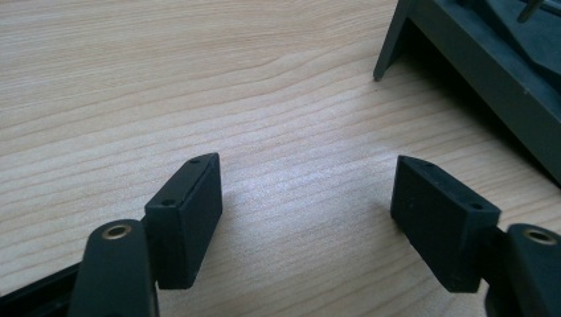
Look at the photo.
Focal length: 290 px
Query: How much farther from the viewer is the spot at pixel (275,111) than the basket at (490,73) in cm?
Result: 2.9
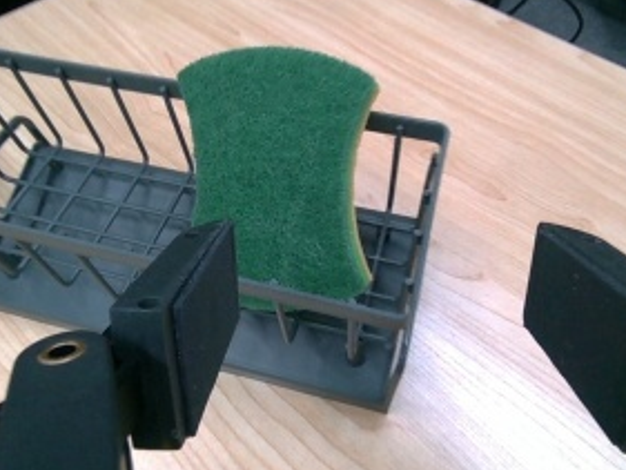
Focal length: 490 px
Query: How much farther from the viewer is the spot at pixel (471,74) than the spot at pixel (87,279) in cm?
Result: 10.9
